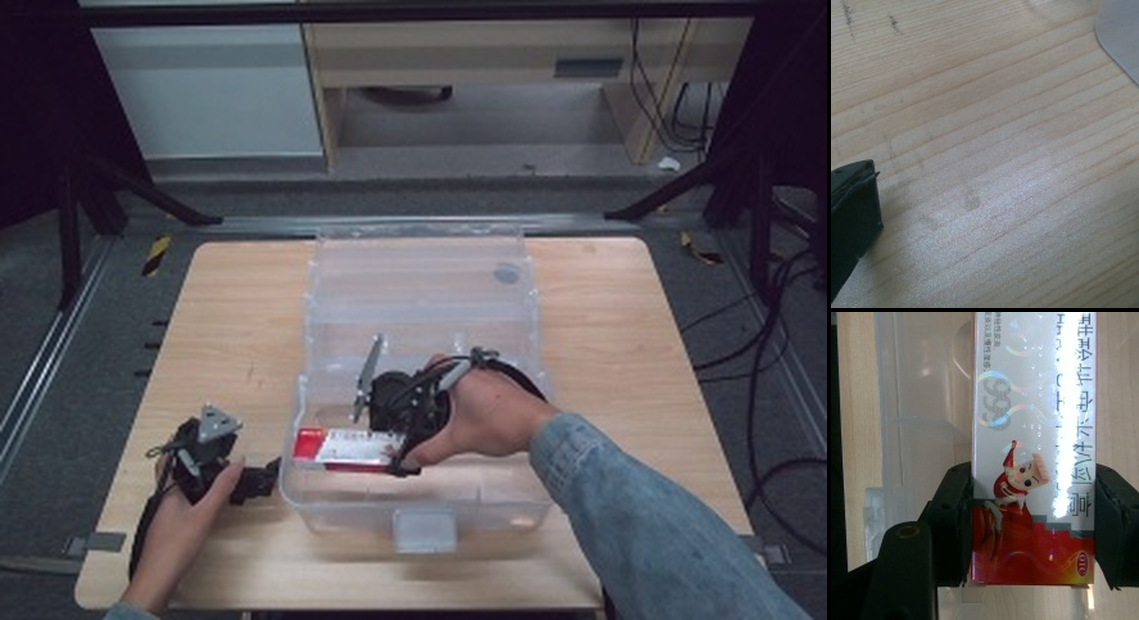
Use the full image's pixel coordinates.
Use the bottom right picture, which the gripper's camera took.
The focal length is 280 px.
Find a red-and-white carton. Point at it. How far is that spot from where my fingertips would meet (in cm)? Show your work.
Where the fingertips would meet: pixel (1027, 482), depth ≈ 11.2 cm
Red-and-white carton: pixel (1034, 440), depth ≈ 9.1 cm
Forward = object depth − fingertip depth = 9.1 − 11.2 = -2.1 cm
Right of the fingertips ≈ 0.1 cm
Down from the fingertips ≈ -1.5 cm
Distance = √(forward² + right² + down²) = √((-2.1)² + 0.1² + (-1.5)²) = 2.6 cm
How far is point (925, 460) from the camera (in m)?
0.21
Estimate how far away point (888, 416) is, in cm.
21.3
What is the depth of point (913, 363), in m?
0.21
